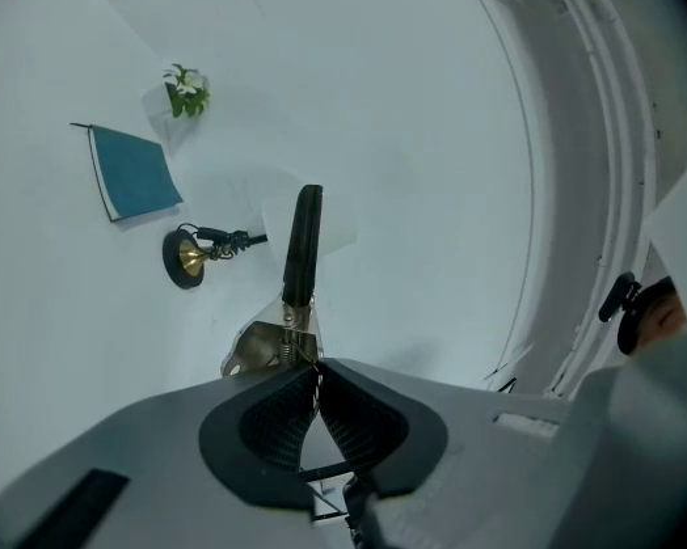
Query: Depth of the point at (x=441, y=180) from the viewer, in mm? Number only.
Result: 595
Query: Depth of the point at (x=249, y=84) from the viewer, in mm? Number only.
Result: 333
Query: Depth of the point at (x=496, y=235) from the viewer, in mm? Number only.
Result: 780
Query: Depth of the point at (x=226, y=136) from the viewer, in mm? Number only.
Result: 369
Query: Depth of the point at (x=454, y=346) from the viewer, in mm? Number only.
Result: 942
Query: Depth of the point at (x=314, y=167) from the viewer, in mm? Number only.
Result: 465
Query: From the camera, how far is the point at (x=408, y=198), in mm? Number only.
Result: 580
